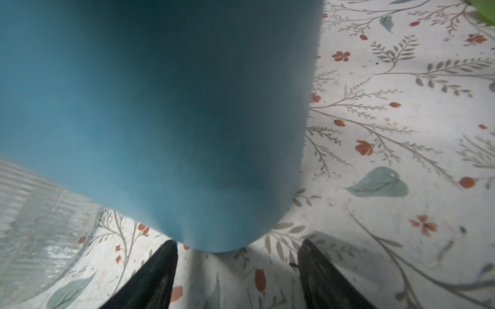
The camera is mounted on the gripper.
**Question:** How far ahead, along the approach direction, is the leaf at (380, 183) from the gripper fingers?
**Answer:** approximately 24mm

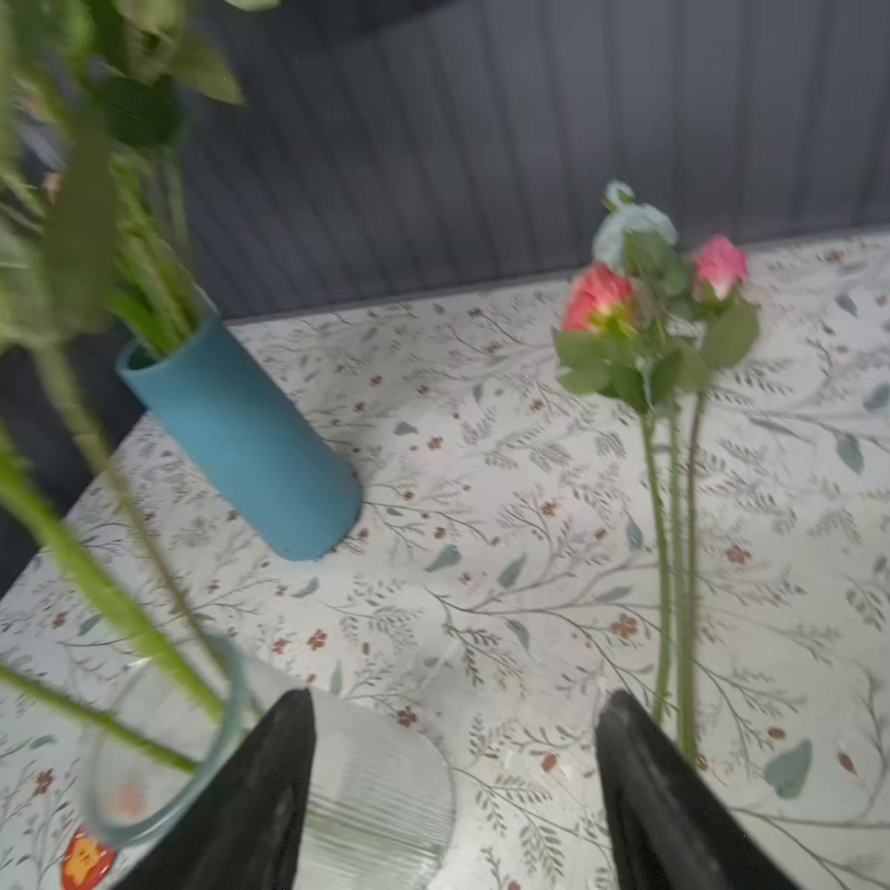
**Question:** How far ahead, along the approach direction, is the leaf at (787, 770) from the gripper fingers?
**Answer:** approximately 98mm

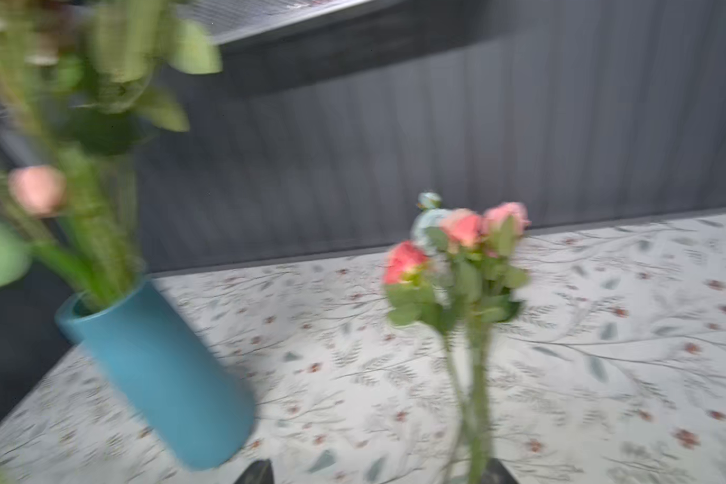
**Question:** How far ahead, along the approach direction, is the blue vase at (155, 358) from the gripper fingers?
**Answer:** approximately 197mm

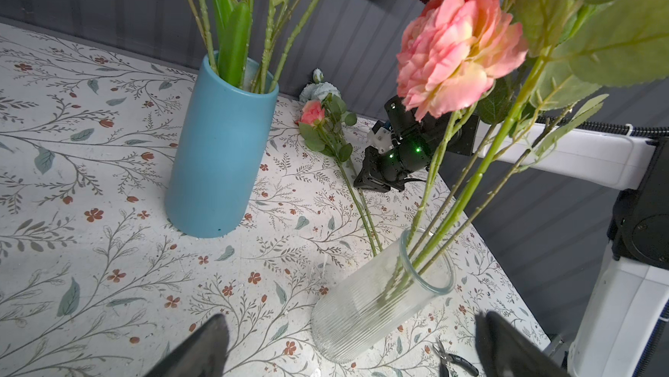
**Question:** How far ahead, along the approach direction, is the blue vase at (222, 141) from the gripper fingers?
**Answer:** approximately 184mm

